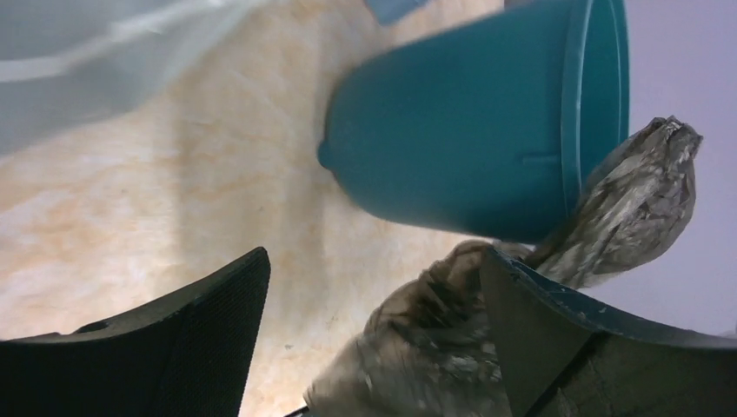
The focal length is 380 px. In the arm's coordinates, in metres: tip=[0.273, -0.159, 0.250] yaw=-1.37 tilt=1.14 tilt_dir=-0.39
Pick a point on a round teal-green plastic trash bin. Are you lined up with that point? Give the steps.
Round teal-green plastic trash bin: at (477, 121)
Where the gripper would land if lowered straight down: (149, 230)
Gap right in the image: about 0.155 m
Gap up in the image: about 0.085 m
Image right, in the arm's axes = (cos(yaw), sin(yaw)) = (cos(-1.37), sin(-1.37)) = (0.199, -0.980)
Image up, in the arm's axes = (-sin(yaw), cos(yaw)) = (0.980, 0.199)
Move = gap right * image right + gap up * image up = 0.155 * (0.199, -0.980) + 0.085 * (0.980, 0.199) = (0.114, -0.135) m
New position = tip + move = (0.273, -0.159) + (0.114, -0.135) = (0.387, -0.294) m
Length of the move = sqrt(0.114^2 + (-0.135)^2) = 0.177 m
Lined up (within 0.02 m)? 0.177 >= 0.02, so no
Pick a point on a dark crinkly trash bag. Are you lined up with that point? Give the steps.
Dark crinkly trash bag: at (415, 368)
Where the gripper would land if lowered straight down: (149, 230)
Gap right in the image: about 0.104 m
Gap up in the image: about -0.094 m
Image right, in the arm's axes = (cos(yaw), sin(yaw)) = (cos(-1.37), sin(-1.37)) = (0.199, -0.980)
Image up, in the arm's axes = (-sin(yaw), cos(yaw)) = (0.980, 0.199)
Move = gap right * image right + gap up * image up = 0.104 * (0.199, -0.980) + (-0.094) * (0.980, 0.199) = (-0.071, -0.121) m
New position = tip + move = (0.273, -0.159) + (-0.071, -0.121) = (0.202, -0.280) m
Length of the move = sqrt((-0.071)^2 + (-0.121)^2) = 0.140 m
Lined up (within 0.02 m)? 0.140 >= 0.02, so no
